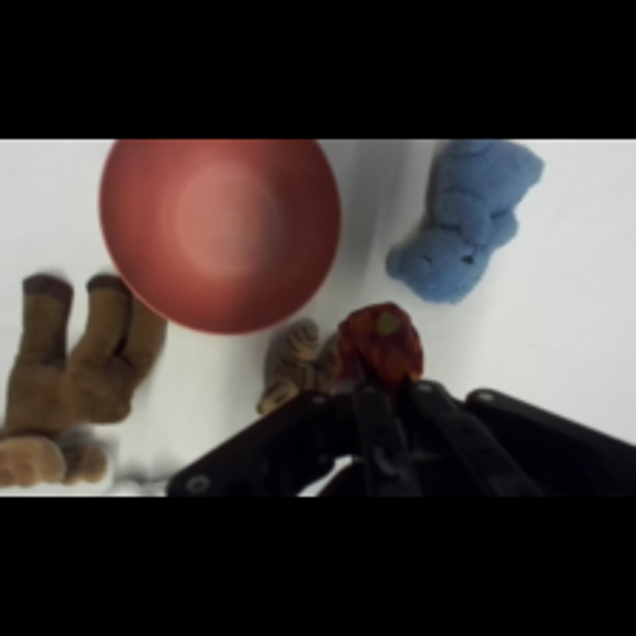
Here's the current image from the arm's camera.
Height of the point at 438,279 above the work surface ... 45 mm
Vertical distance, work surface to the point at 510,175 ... 55 mm
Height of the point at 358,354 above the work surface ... 195 mm
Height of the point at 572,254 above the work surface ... 0 mm
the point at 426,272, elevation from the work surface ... 41 mm
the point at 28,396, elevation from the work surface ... 45 mm
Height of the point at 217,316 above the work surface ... 38 mm
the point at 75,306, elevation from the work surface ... 0 mm
